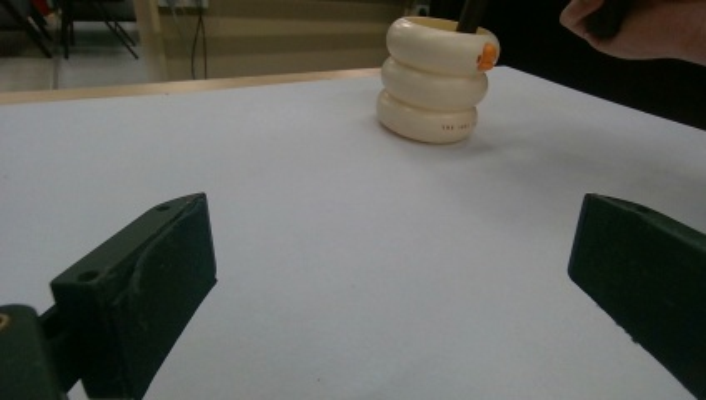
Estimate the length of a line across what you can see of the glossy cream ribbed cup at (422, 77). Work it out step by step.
True size ~ 9.6 cm
Endpoints: (384, 67), (485, 94)
Size in the image = sqrt((485 - 384)**2 + (94 - 67)**2) = 105 px
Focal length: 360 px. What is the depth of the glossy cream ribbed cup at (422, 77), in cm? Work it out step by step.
Depth = focal length * true size / size in the image = 360 * 9.6 / 105 = 32.9 cm
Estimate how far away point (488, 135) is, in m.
0.39
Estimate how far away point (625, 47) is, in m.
0.30
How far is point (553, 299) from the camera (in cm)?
19.7
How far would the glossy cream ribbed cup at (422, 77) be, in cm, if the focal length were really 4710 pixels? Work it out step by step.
Depth = focal length * true size / size in the image = 4710 * 9.6 / 105 = 430.6 cm
